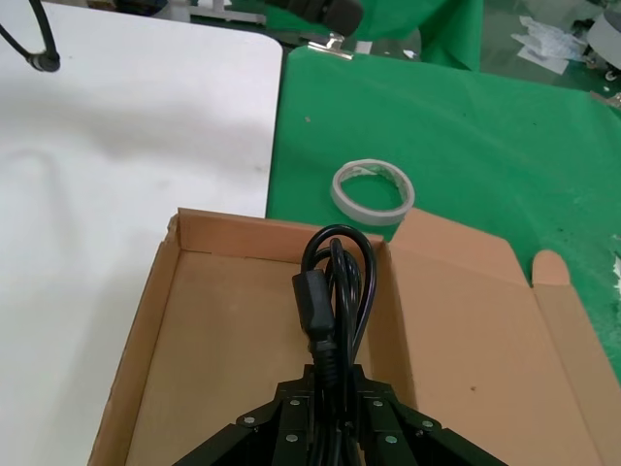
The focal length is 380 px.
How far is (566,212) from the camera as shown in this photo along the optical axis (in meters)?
0.475

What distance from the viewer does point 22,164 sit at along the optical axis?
0.381m

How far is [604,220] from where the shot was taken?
47.7 cm

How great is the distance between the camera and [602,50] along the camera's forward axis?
2.443m

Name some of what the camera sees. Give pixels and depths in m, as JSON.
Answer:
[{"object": "bare box floor", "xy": [224, 369], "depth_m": 0.287}]

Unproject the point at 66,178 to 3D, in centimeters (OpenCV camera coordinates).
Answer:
(-24.8, -5.8, 38.0)

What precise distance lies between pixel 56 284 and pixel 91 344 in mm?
64

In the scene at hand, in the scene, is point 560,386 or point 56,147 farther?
point 56,147

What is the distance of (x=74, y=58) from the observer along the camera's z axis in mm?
505

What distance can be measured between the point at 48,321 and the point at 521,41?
334.8 cm

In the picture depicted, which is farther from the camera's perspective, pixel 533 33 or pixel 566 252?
pixel 533 33

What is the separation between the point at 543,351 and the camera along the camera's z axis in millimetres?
341

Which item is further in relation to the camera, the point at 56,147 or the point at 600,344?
the point at 56,147

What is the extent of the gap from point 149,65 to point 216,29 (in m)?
0.154

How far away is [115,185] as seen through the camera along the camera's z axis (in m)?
0.384

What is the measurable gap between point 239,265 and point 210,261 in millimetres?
26

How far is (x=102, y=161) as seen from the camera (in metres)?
0.401

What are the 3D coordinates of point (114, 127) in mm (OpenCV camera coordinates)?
(-228, -125, 436)
